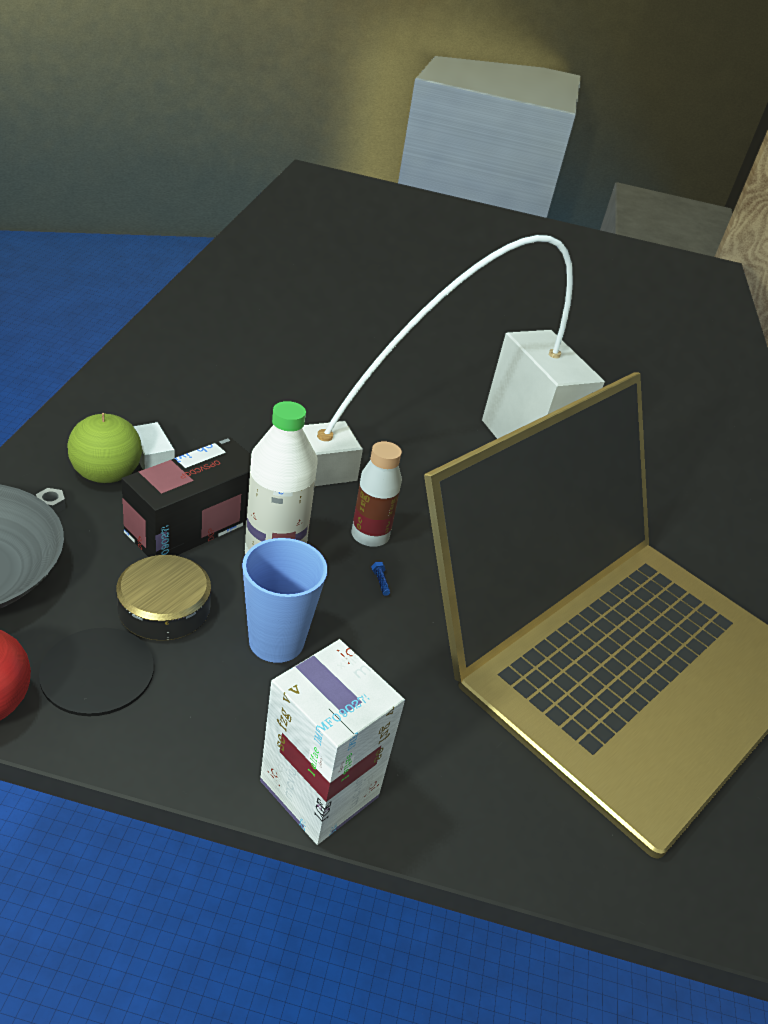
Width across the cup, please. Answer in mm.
61
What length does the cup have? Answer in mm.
113
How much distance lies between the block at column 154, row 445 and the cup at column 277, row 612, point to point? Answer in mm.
326
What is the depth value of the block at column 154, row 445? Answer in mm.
961
